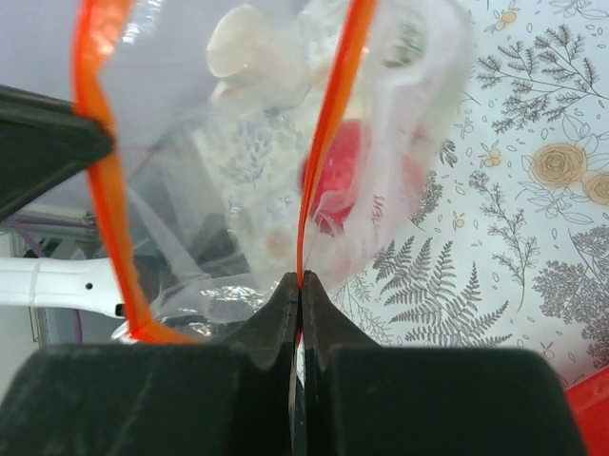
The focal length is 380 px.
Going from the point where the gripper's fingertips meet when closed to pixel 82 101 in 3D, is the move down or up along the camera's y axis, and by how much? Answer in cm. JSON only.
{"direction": "up", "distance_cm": 6.2}

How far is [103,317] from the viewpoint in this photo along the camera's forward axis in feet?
2.201

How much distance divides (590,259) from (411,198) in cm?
15.8

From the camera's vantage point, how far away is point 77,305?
36.4 centimetres

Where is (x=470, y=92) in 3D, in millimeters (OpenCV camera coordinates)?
(164, -138, 366)

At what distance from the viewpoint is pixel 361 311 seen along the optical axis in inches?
15.58

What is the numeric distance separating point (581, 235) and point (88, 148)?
0.347 meters

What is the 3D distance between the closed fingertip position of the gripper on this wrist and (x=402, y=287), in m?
0.249

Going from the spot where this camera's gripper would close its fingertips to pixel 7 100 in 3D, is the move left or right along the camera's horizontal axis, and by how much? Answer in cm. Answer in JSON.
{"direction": "left", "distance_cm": 9.3}

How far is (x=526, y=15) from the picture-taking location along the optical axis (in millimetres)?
347

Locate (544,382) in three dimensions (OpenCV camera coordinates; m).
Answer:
(0.021, 0.013, 0.032)

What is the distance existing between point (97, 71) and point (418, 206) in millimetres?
317

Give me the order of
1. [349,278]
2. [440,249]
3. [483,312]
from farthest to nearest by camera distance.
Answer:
[349,278] > [440,249] > [483,312]

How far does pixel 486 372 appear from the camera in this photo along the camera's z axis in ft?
0.106

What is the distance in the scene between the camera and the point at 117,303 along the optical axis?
36.8 cm

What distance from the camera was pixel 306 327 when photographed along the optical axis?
91mm

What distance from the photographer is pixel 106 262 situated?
14.83 inches

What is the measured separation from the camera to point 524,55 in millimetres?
343

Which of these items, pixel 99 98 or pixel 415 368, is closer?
pixel 415 368

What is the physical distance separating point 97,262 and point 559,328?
426mm

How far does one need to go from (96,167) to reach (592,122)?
14.36 inches

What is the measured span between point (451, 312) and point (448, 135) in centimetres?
17.3

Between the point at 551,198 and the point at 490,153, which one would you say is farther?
the point at 490,153

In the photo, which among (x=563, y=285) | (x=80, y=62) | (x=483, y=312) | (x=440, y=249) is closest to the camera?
(x=80, y=62)

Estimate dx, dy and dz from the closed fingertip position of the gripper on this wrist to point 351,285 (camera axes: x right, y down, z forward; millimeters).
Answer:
(52, 39, 257)

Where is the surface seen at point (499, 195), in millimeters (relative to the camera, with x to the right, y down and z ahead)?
(177, -34, 338)

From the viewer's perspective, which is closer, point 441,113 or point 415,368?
point 415,368
